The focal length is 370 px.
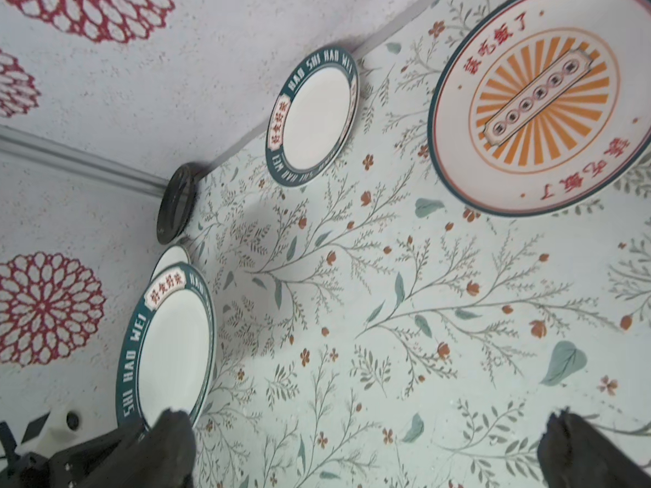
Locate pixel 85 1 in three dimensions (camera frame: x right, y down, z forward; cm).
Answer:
(-27.0, -26.1, 45.1)

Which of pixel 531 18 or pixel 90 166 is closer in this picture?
pixel 531 18

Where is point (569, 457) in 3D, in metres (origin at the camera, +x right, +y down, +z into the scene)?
(0.059, 0.048, 0.083)

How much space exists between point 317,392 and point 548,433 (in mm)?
320

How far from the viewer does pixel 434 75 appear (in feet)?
1.161

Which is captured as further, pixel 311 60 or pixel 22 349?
pixel 22 349

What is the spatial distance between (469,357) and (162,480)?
9.47 inches

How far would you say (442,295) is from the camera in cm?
30.2

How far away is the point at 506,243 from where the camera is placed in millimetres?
270

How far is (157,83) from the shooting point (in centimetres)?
56.9

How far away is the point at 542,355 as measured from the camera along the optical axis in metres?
0.238

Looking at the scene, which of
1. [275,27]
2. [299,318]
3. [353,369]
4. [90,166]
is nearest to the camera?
[353,369]

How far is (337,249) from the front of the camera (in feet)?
1.350

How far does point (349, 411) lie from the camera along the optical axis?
356 millimetres

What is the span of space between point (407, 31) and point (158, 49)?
332 millimetres

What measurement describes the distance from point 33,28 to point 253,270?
37.8cm

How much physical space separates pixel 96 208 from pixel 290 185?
0.474 meters

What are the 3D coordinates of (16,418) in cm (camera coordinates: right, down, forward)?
(-44.8, 23.9, 62.8)

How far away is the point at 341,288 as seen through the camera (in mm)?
394

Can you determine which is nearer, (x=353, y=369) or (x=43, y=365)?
(x=353, y=369)

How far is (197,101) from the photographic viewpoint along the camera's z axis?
1.980 feet

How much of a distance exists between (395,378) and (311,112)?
0.330 meters

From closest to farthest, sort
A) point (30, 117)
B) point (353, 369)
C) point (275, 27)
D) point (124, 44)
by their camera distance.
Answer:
point (353, 369), point (275, 27), point (124, 44), point (30, 117)
